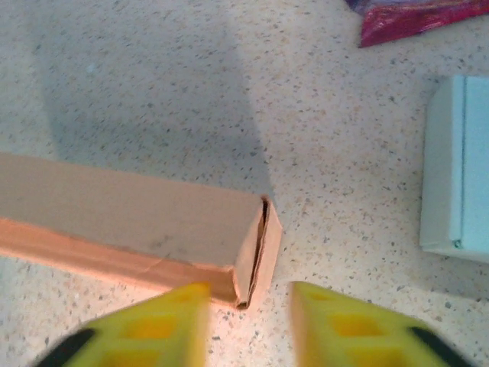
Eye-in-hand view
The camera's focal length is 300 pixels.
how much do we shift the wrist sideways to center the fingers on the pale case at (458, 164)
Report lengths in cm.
11.5 cm to the right.

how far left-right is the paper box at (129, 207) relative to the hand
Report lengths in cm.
4.8 cm to the left.

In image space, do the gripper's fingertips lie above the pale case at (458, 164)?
No.

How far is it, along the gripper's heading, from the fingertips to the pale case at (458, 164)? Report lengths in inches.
3.3 in.

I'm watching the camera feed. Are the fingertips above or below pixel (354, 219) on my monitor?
Below.

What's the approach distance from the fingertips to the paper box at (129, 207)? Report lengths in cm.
3.4 cm.

